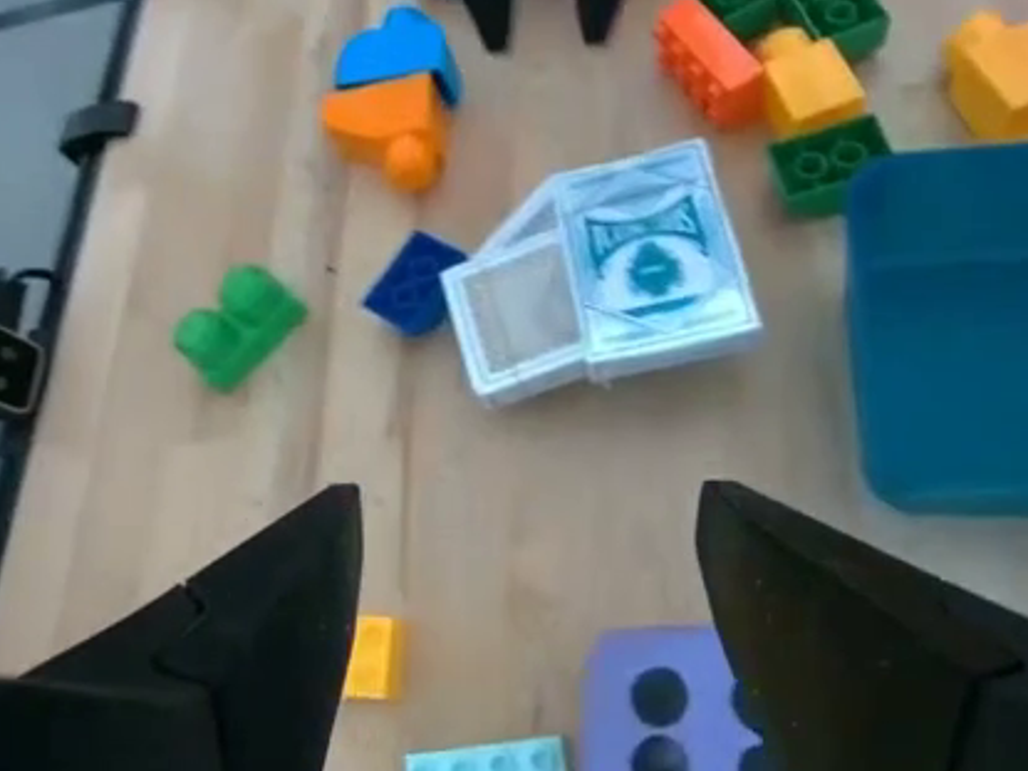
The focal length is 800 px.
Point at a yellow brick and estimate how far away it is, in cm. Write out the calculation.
Position in the image: (377, 635)
Opposite edges: (372, 697), (377, 615)
Size in the image = sqrt((377 - 372)^2 + (697 - 615)^2) = 82 px
True size: about 3.2 cm
Depth = focal length * true size / size in the image = 800 * 3.2 / 82 = 31.2 cm
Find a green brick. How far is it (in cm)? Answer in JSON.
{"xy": [818, 159], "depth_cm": 34.9}
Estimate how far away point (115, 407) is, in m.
0.443
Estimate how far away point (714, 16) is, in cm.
39.8
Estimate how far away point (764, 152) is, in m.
0.378
